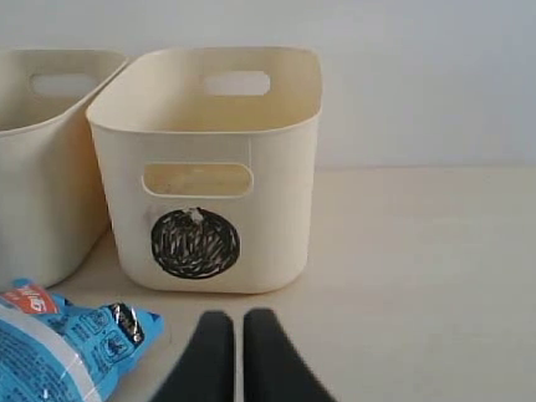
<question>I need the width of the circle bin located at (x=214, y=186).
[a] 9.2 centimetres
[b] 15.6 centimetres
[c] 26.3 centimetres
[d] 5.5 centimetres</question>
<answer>[b] 15.6 centimetres</answer>
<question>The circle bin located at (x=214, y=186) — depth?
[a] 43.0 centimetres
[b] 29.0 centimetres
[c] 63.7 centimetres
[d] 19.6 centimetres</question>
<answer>[c] 63.7 centimetres</answer>
